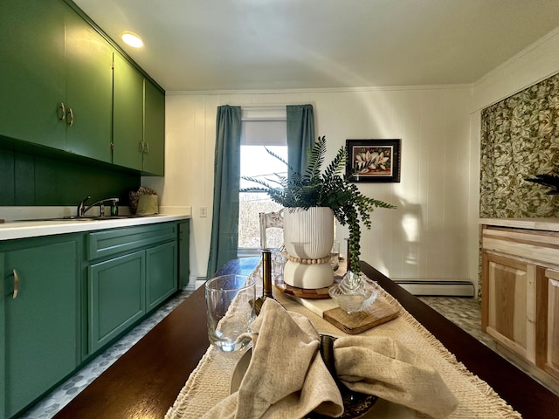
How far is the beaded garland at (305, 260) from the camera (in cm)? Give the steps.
Edges: (287, 259), (330, 259)
Real size: about 15.2 cm
Size in pixels = 330 - 287 = 43 px
Focal length: about 230 px
Depth = focal length * real size / size in pixels = 230 * 15.2 / 43 = 81.3 cm
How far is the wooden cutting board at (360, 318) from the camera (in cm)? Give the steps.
Edges: (326, 321), (396, 306)
Real size: about 20.3 cm
Size in pixels = sqrt((396 - 326)^2 + (321 - 306)^2) = 72 px
Depth = focal length * real size / size in pixels = 230 * 20.3 / 72 = 64.8 cm
